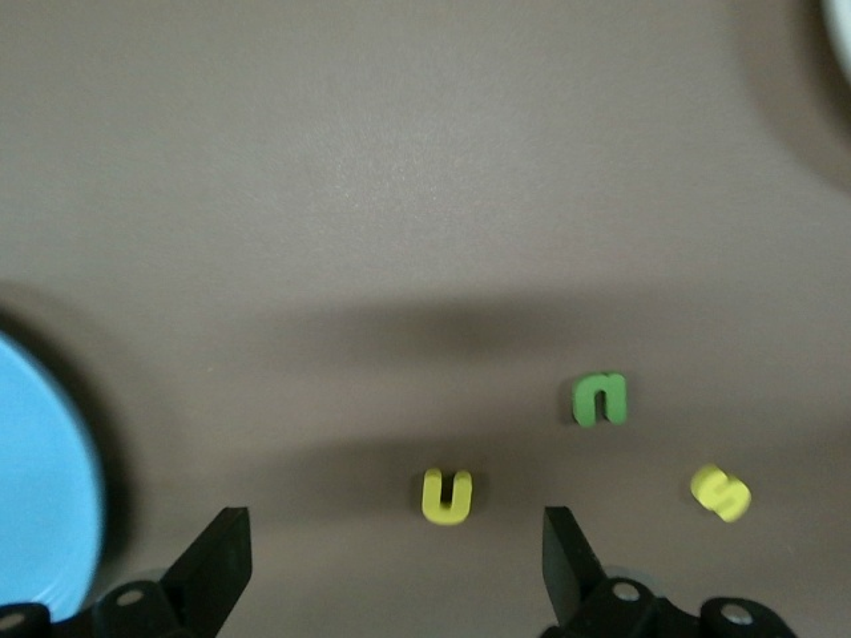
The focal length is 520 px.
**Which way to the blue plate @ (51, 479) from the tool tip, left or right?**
Left.

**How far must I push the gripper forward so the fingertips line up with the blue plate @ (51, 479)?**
About 77mm.

